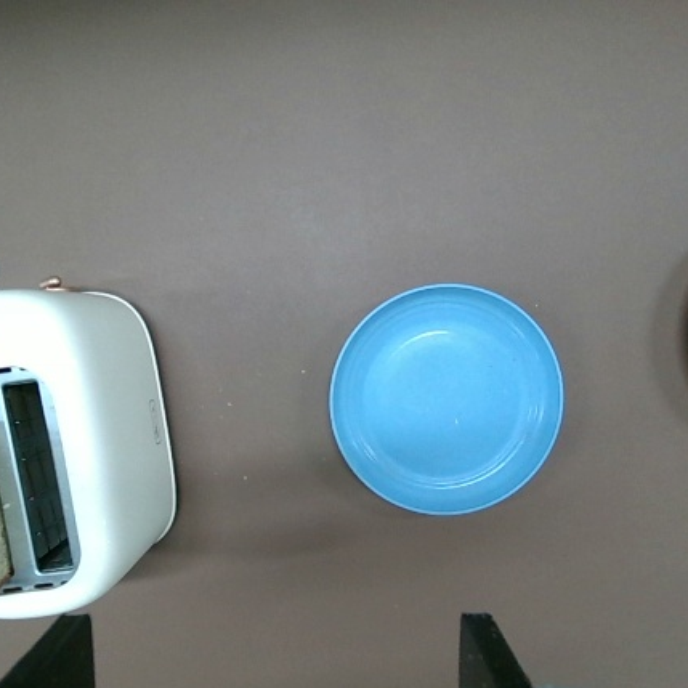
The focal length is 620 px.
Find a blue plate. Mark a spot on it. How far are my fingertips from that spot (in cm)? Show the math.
Where the fingertips would meet: pixel (278, 626), depth ≈ 16.4 cm
Blue plate: pixel (446, 385), depth ≈ 54.5 cm
Ahead = object depth - fingertip depth = 54.5 - 16.4 = 38.1 cm
Right of the fingertips ≈ 12.3 cm
Down from the fingertips ≈ -6.8 cm
Total distance = √(ahead² + right² + down²) = √(38.1² + 12.3² + (-6.8)²) = 40.6 cm
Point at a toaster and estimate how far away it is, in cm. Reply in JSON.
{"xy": [53, 361], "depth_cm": 39.9}
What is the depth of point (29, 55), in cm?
53.0
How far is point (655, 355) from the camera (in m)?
0.542
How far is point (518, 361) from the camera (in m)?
0.537
